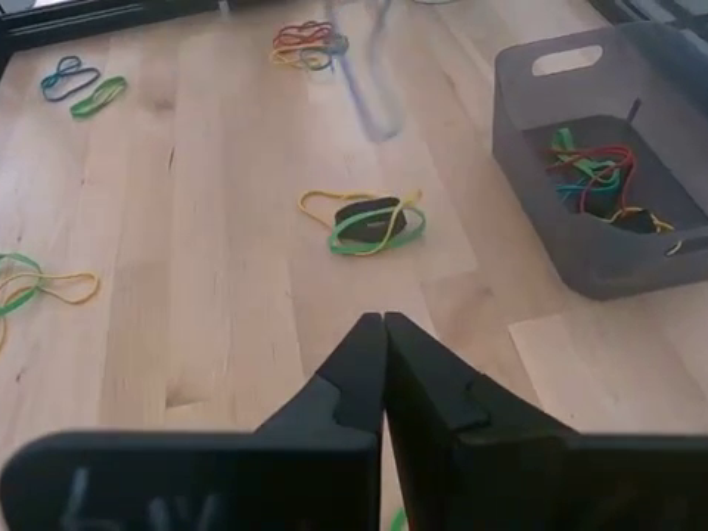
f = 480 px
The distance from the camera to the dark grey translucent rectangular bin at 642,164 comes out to 0.398 m.
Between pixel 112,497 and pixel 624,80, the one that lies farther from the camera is pixel 624,80.
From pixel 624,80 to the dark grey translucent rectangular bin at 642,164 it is 0.074 m.
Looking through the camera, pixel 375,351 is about 0.084 m away.
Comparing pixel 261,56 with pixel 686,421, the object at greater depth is pixel 261,56.
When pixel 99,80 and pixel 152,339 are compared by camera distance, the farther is pixel 99,80.
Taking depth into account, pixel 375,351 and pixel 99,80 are 0.607 m apart.
